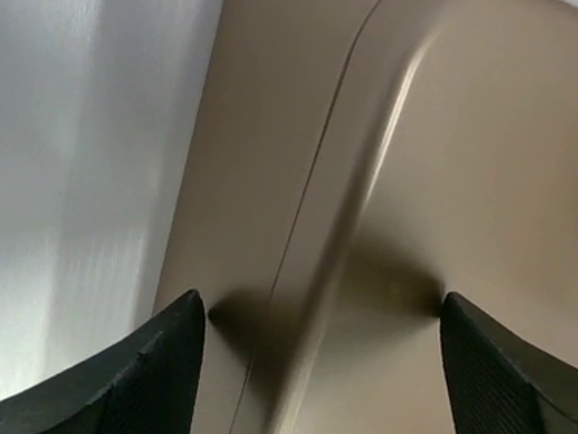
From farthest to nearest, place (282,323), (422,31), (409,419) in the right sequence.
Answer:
(409,419)
(282,323)
(422,31)

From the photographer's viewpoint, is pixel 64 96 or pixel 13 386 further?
pixel 13 386

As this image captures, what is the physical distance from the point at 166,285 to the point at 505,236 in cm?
9.2

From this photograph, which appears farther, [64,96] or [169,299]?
[169,299]

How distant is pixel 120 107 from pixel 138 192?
0.075ft

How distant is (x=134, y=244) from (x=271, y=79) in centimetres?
6.2

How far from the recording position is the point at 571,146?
14.8cm

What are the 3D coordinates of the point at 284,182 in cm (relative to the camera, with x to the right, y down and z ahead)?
(-0.1, -0.7, 12.8)

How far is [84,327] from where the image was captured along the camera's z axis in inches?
6.69

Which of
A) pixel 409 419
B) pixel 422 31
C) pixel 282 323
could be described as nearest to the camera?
pixel 422 31

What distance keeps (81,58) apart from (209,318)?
0.067m

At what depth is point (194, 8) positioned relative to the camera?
0.146 metres

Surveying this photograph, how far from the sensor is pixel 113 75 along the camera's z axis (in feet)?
0.471

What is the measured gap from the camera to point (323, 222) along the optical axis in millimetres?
119

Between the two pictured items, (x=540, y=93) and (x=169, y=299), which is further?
(x=169, y=299)

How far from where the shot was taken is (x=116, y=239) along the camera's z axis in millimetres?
163

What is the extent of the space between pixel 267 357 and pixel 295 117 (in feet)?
0.170

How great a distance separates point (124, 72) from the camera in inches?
5.69

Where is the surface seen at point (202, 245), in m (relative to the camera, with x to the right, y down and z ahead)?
(-0.022, 0.007, 0.156)

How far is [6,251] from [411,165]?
9.7 cm

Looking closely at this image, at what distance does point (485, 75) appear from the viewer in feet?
0.386

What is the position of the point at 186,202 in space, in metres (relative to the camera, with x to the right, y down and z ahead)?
(-0.027, -0.004, 0.163)

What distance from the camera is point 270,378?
0.433 ft
